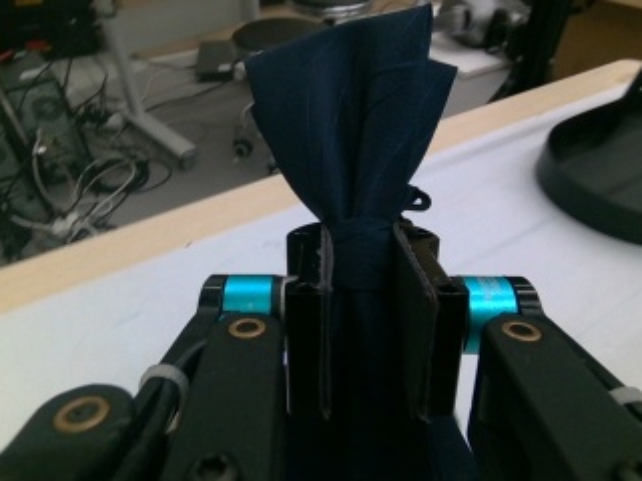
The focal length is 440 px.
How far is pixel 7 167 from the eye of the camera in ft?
3.840

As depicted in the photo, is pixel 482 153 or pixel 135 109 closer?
pixel 482 153

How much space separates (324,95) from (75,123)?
5.100 ft

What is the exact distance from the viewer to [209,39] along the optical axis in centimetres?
233.2

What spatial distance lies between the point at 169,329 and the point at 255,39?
1203 millimetres

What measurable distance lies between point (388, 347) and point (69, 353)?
0.252 m

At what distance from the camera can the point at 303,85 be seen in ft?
0.298

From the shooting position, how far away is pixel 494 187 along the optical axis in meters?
0.386

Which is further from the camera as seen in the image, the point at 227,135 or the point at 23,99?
the point at 227,135

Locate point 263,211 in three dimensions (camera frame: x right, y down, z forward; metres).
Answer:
(-0.052, -0.026, 0.392)

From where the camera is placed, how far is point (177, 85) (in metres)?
2.038

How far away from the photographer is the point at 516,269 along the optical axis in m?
0.315

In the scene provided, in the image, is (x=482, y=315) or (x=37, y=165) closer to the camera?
(x=482, y=315)

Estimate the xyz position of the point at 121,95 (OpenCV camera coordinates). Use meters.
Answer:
(-0.825, -0.601, 1.784)

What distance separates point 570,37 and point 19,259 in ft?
7.261

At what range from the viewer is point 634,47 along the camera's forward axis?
1.665m

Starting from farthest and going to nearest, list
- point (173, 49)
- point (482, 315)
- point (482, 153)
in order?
point (173, 49)
point (482, 153)
point (482, 315)

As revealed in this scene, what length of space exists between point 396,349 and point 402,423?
1.3 cm

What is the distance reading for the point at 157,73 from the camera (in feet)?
7.020

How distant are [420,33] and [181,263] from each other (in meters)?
0.267

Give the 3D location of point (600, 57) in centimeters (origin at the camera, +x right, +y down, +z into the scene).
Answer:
(114.6, -75.3, 178.1)

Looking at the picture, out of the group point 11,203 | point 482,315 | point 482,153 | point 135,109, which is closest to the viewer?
point 482,315

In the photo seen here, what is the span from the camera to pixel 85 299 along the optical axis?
295 mm
